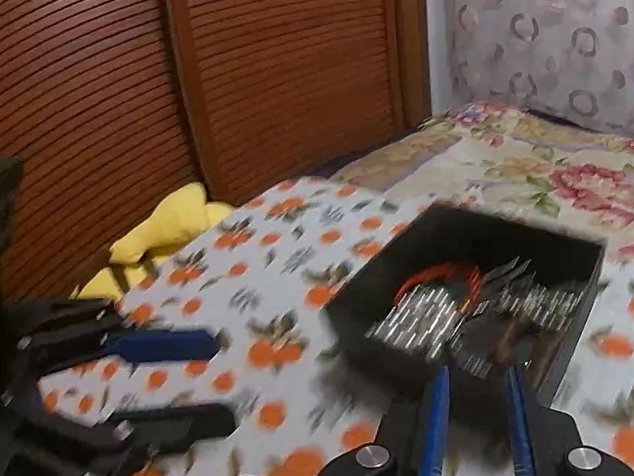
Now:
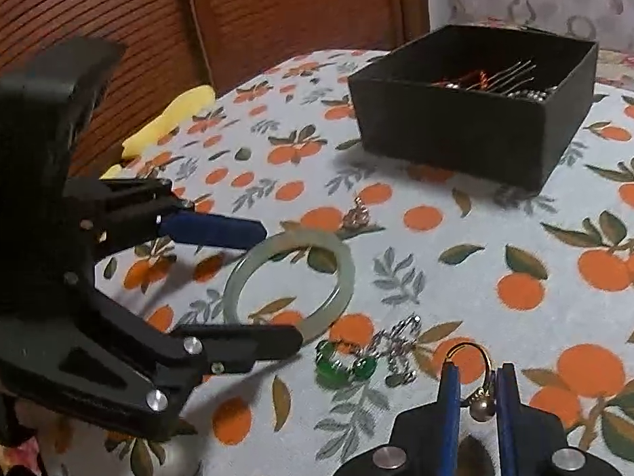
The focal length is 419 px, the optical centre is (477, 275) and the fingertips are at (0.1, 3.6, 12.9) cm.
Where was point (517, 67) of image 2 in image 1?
[513, 266]
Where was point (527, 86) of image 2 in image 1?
[526, 289]
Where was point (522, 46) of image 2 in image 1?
[519, 240]
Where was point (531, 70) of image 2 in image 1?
[529, 269]
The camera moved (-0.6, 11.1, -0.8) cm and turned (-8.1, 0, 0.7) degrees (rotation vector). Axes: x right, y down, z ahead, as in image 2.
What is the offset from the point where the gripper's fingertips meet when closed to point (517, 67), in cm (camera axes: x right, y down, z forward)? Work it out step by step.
In image 1: (513, 266)
Lens distortion: too large to triangulate
Depth ≈ 29.0 cm
Right of the camera ≈ 3.0 cm
Down from the camera ≈ -15.8 cm
Offset = (right, down, depth) − fingertips = (3.0, -15.8, 29.0) − (0.1, 3.6, 12.9) = (2.9, -19.4, 16.1) cm
Between the fingers? no
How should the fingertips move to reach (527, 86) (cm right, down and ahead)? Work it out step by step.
In image 1: (526, 289)
Lens distortion: too large to triangulate
Depth ≈ 30.4 cm
Right of the camera ≈ 3.9 cm
Down from the camera ≈ -14.8 cm
Offset = (right, down, depth) − fingertips = (3.9, -14.8, 30.4) − (0.1, 3.6, 12.9) = (3.8, -18.4, 17.5) cm
Between the fingers? no
